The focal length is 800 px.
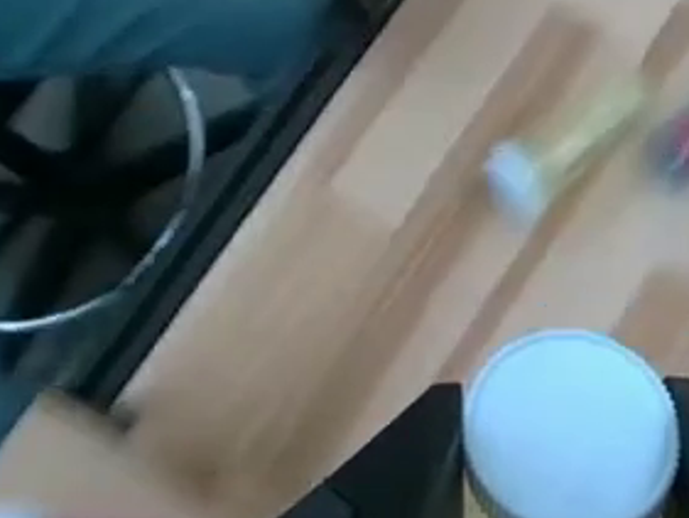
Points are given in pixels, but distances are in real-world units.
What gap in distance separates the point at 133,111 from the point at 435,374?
102.4 centimetres

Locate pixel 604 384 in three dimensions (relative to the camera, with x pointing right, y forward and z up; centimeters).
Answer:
(3.1, 9.3, -1.5)

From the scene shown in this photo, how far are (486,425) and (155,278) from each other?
0.792 ft

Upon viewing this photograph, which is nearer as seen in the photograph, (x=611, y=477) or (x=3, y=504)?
(x=611, y=477)

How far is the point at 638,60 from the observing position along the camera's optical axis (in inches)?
11.52

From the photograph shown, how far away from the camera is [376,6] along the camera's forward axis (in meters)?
0.313

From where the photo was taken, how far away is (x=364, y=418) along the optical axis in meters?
0.278

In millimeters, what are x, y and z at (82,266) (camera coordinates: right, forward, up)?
(-348, 1154, -11)

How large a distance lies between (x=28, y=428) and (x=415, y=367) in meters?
0.123

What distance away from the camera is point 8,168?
1.212 m

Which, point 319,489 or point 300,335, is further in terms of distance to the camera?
point 300,335

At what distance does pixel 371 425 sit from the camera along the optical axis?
27.7cm

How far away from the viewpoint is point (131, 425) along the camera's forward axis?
0.991 feet

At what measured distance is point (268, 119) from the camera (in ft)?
1.077

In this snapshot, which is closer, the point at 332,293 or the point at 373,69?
the point at 332,293

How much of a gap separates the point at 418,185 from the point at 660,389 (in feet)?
0.705

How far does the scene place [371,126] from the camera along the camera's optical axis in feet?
1.036

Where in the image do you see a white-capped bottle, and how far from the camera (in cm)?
(560, 457), 8.9 cm
